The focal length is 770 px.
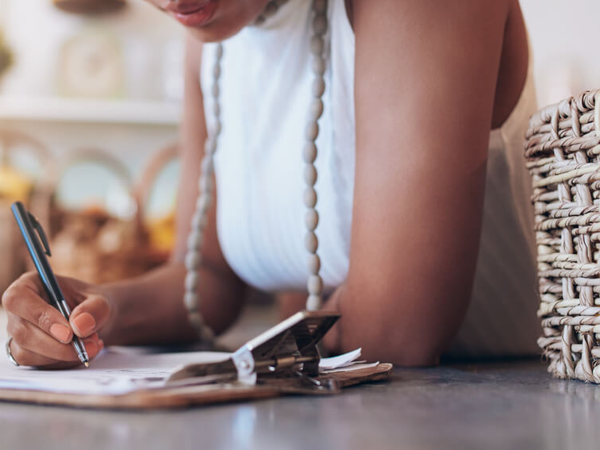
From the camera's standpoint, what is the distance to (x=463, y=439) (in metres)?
0.39

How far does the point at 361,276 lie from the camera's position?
0.71m

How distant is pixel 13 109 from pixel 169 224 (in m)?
0.75

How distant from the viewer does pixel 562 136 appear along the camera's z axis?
1.75ft

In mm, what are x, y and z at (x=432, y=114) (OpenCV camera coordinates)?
(117, -97, 683)

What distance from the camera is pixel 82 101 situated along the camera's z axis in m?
2.80

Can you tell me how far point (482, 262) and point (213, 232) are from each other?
1.37 feet

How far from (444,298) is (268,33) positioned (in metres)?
0.39

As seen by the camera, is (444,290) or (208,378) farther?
(444,290)

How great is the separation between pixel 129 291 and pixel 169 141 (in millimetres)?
2149

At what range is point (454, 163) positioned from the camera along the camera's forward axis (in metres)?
0.69

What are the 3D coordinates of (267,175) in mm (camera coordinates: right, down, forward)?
(-39, -59, 927)

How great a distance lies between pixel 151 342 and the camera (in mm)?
918

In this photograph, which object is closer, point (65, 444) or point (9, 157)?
point (65, 444)

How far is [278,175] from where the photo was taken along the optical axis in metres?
0.91

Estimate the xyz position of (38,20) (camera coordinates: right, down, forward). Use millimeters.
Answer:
(-998, -781, 2891)

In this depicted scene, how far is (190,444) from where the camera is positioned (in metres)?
0.37

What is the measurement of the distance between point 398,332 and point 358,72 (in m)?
0.25

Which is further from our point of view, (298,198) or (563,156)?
(298,198)

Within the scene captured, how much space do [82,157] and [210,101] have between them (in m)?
1.89

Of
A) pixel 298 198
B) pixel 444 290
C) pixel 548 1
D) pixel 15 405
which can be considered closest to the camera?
pixel 15 405

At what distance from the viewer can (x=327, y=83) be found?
85cm

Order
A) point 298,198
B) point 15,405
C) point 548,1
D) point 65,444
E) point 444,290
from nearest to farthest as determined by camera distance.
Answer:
point 65,444
point 15,405
point 444,290
point 298,198
point 548,1
